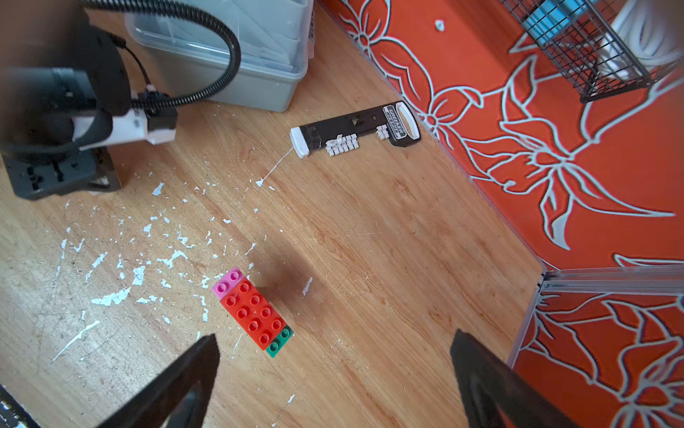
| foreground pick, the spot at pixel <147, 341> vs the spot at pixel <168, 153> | spot at pixel <147, 341> |
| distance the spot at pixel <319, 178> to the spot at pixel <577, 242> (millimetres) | 564 |
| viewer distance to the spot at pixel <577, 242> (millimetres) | 532 |
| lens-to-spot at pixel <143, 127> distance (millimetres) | 254 |
